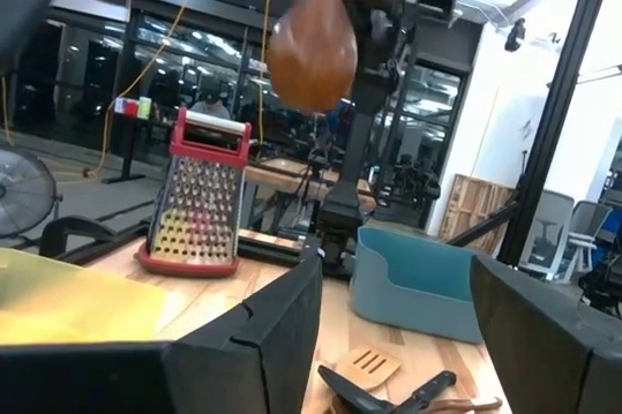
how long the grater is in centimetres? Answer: 25.1
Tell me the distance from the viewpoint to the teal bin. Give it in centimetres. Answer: 58.2
